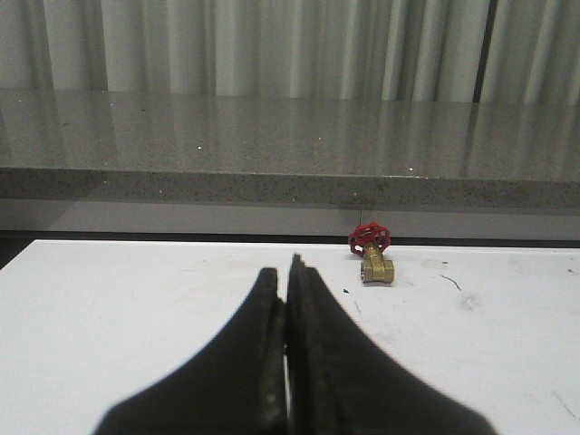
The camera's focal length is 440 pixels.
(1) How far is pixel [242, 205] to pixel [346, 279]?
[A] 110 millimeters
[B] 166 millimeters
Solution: B
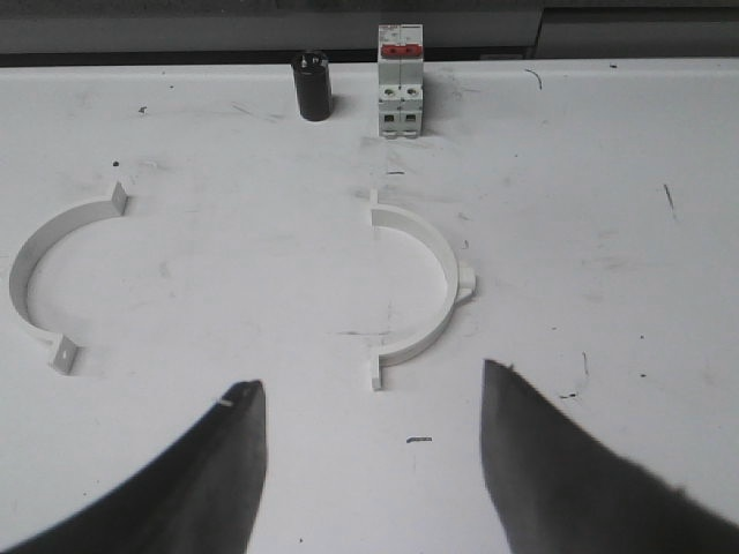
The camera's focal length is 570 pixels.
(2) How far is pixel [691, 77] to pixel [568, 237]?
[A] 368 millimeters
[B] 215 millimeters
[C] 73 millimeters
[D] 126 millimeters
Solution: B
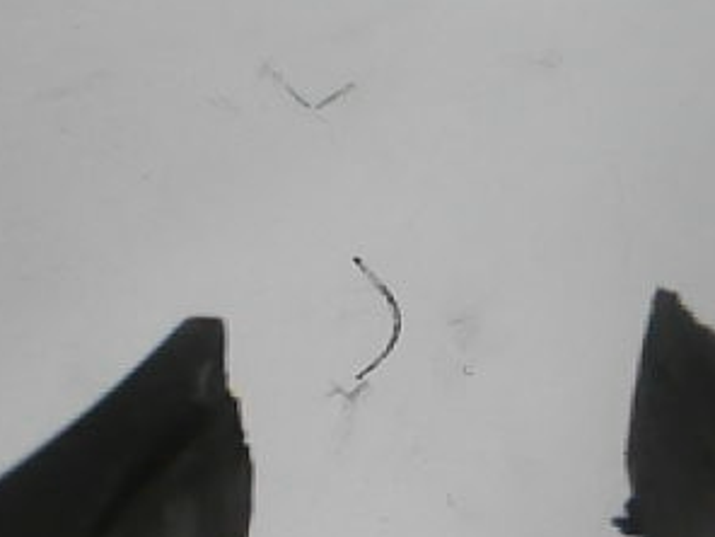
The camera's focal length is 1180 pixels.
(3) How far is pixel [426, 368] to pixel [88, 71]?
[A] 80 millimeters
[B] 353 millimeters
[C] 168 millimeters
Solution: C
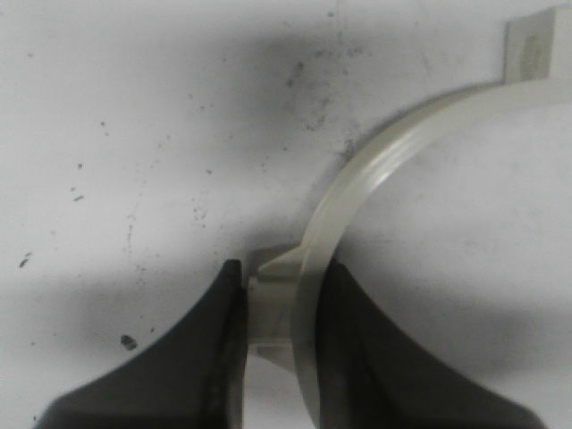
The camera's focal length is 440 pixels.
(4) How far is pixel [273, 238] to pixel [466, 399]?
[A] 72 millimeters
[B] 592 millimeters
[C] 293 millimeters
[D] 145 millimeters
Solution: A
